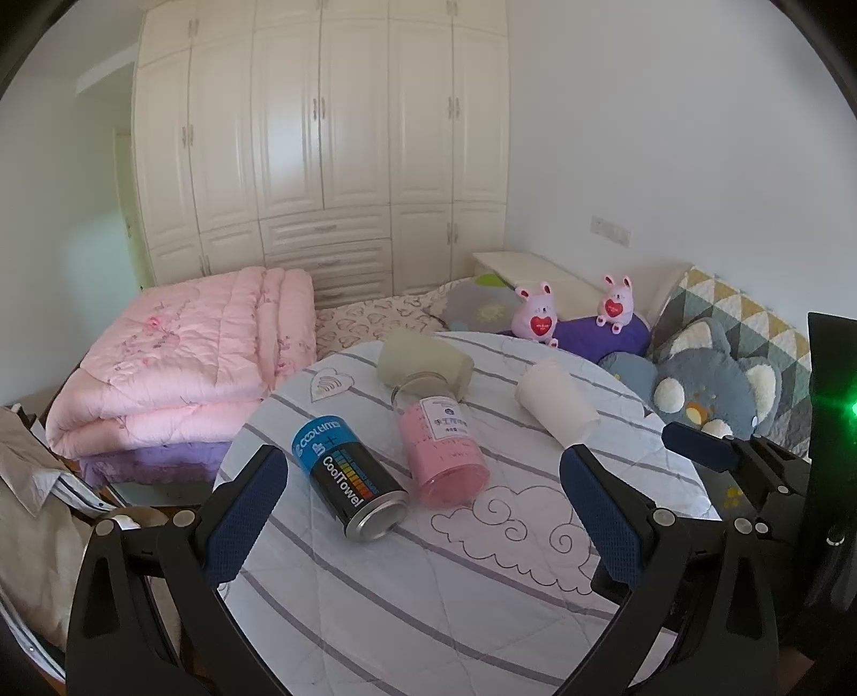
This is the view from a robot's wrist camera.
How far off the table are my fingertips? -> 0.171 m
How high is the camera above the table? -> 0.271 m
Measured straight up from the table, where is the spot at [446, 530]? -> 0.000 m
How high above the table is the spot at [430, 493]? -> 0.029 m
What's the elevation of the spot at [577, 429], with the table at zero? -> 0.038 m
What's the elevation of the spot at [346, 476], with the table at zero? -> 0.057 m
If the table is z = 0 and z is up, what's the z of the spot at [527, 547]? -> 0.000 m
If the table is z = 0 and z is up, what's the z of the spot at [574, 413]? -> 0.046 m
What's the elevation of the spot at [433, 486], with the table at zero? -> 0.038 m
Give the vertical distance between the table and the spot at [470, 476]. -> 0.041 m
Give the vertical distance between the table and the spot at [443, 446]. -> 0.058 m
